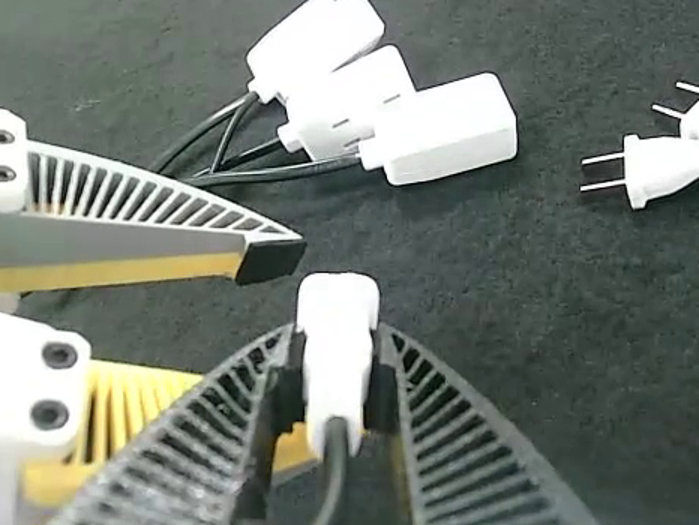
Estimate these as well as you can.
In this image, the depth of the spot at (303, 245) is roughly 6.7 inches.
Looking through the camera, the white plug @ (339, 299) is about 5.1 inches away.
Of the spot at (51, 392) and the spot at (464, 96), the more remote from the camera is the spot at (464, 96).
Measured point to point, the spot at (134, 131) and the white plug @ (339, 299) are 8.6 inches apart.
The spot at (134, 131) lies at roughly 12.4 inches from the camera.
